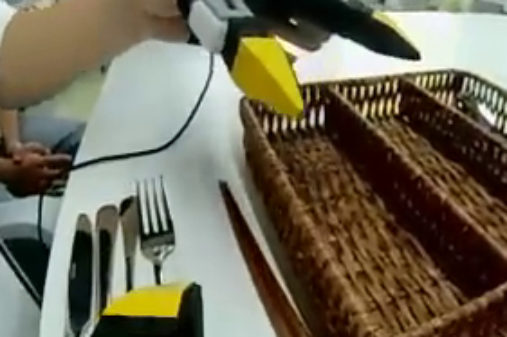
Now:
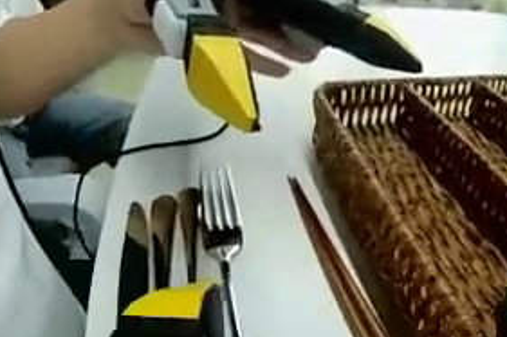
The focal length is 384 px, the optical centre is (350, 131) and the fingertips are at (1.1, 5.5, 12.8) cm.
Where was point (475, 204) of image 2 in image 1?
[394, 196]
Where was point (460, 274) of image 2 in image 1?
[377, 264]
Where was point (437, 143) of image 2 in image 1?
[358, 140]
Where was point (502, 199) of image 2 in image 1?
[415, 189]
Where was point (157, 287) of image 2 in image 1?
[102, 290]
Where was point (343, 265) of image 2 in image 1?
[265, 260]
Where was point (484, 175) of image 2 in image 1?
[399, 168]
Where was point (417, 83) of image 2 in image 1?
[342, 85]
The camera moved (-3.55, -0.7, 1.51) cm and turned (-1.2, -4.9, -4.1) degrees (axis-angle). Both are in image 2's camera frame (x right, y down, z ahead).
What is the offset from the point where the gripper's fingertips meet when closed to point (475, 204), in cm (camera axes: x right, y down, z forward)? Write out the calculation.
Same point in image 1: (394, 196)
Lens distortion: too large to triangulate
Depth by eye ≈ 24.8 cm
Right of the camera ≈ 8.5 cm
Down from the camera ≈ 5.0 cm
From the fingertips = (right, down, depth) − fingertips = (8.5, 5.0, 24.8) − (1.1, 5.5, 12.8) = (7.4, -0.5, 12.0) cm
Is that point where the fingertips would close? no
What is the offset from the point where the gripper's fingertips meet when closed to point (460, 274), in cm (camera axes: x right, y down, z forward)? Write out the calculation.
Same point in image 1: (377, 264)
Lens distortion: too large to triangulate
Depth by eye ≈ 21.1 cm
Right of the camera ≈ 6.6 cm
Down from the camera ≈ 8.6 cm
From the fingertips = (right, down, depth) − fingertips = (6.6, 8.6, 21.1) − (1.1, 5.5, 12.8) = (5.5, 3.1, 8.3) cm
Is that point where the fingertips would close? no
